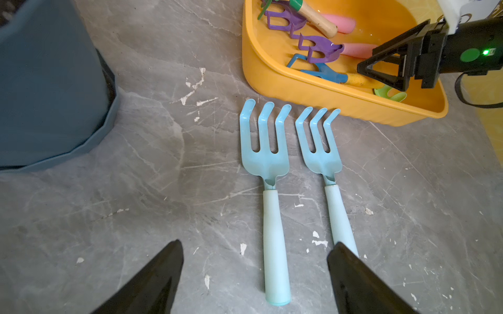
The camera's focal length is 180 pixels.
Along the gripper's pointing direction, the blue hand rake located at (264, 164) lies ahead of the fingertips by 0.126 m.
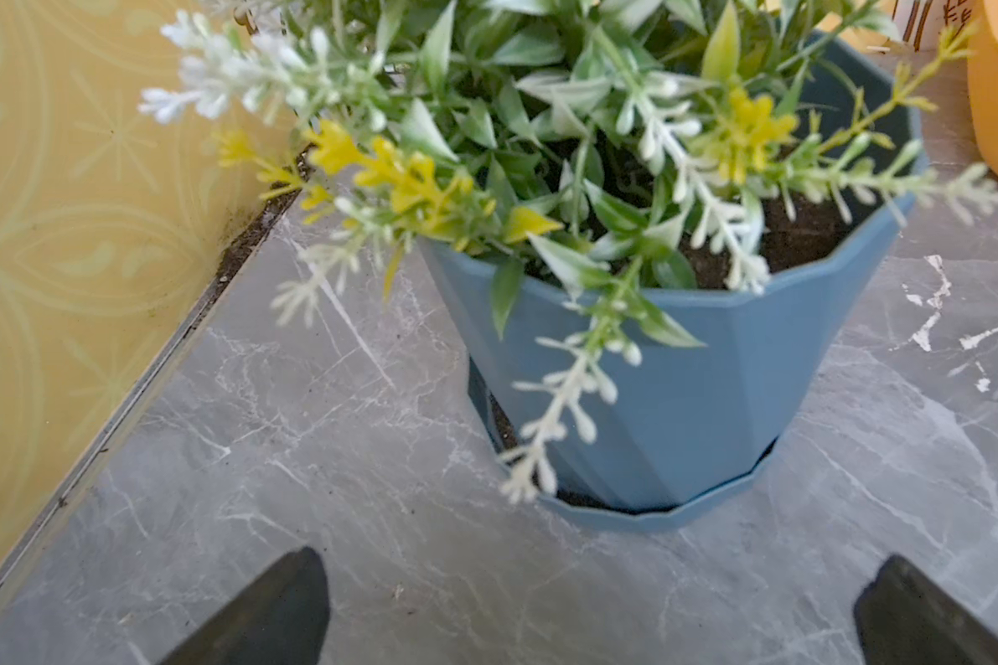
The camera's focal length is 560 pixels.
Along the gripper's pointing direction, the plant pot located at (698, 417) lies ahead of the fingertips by 0.042 m.
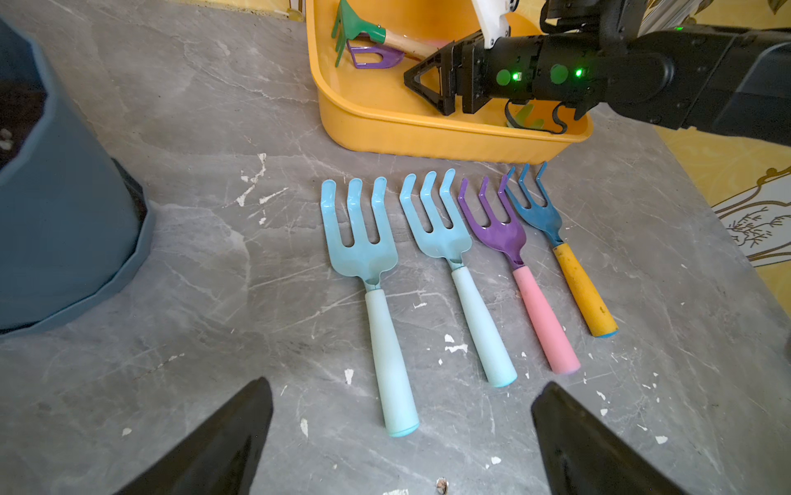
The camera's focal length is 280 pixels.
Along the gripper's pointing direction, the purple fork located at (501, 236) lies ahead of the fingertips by 0.225 m.
